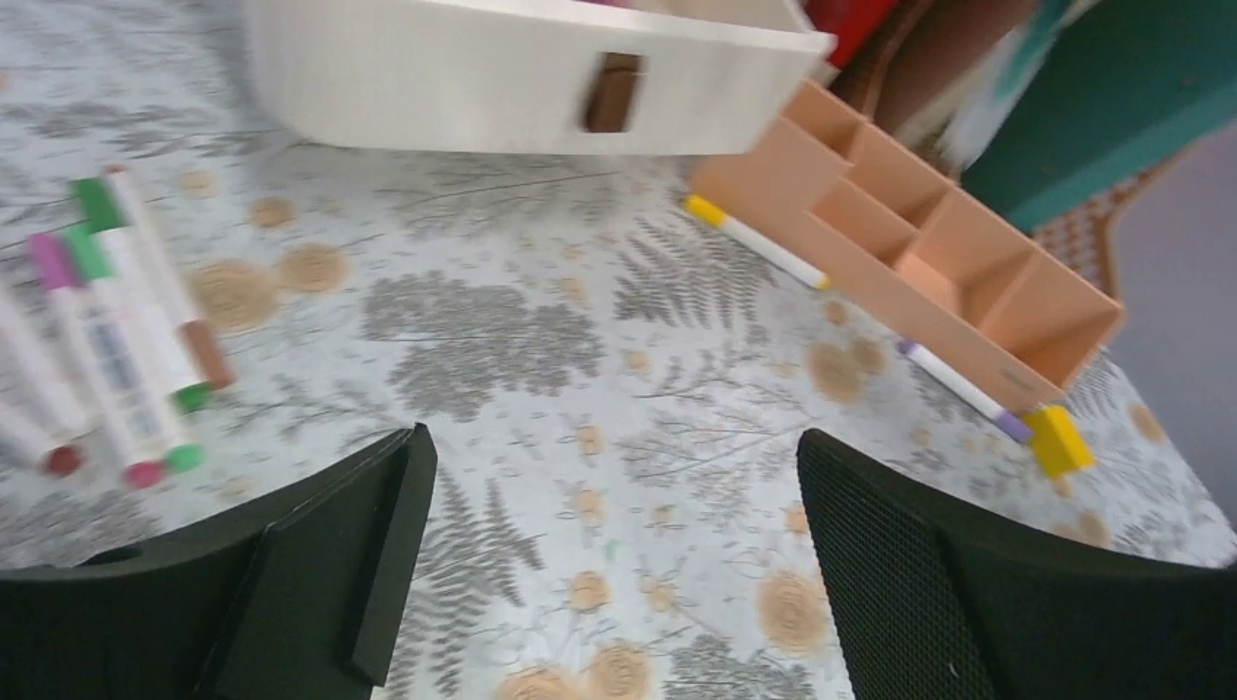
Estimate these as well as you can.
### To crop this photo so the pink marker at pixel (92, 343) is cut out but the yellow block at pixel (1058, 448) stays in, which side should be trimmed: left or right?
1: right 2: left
2

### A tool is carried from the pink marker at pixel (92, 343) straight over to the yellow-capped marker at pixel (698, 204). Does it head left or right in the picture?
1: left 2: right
2

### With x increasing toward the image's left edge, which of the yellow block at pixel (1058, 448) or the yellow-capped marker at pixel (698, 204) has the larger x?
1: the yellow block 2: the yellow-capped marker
2

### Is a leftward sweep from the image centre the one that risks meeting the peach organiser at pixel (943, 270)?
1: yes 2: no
2

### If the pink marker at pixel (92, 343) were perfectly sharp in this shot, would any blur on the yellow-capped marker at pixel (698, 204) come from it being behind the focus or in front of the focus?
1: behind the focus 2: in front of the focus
1

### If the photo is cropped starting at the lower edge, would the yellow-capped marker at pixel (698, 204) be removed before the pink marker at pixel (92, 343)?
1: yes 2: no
2

